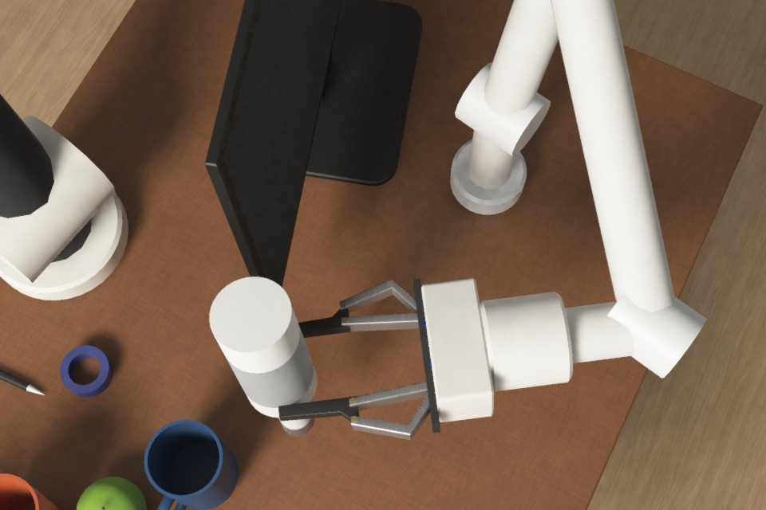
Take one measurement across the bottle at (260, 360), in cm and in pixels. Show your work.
True size ≈ 5.8 cm
Edge pixels: (233, 371), (306, 344)
Size in the image = √((306 − 233)² + (371 − 344)²) = 78 px
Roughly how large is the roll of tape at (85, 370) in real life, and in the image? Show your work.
True size ≈ 5.3 cm
Edge pixels: (68, 353), (105, 389)
Size in the image = √((105 − 68)² + (389 − 353)²) = 52 px
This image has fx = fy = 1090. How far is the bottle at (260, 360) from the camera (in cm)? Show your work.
Depth = focal length × true size / size in the image = 1090 × 5.8 / 78 = 81.1 cm
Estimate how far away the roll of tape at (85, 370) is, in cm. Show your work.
Depth = focal length × true size / size in the image = 1090 × 5.3 / 52 = 111.1 cm
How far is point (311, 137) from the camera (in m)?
1.058
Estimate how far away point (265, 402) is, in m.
0.862
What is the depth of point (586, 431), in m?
1.072
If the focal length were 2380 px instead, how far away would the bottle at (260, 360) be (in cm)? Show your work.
Depth = focal length × true size / size in the image = 2380 × 5.8 / 78 = 177.0 cm
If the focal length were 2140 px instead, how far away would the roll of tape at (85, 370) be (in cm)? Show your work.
Depth = focal length × true size / size in the image = 2140 × 5.3 / 52 = 218.1 cm
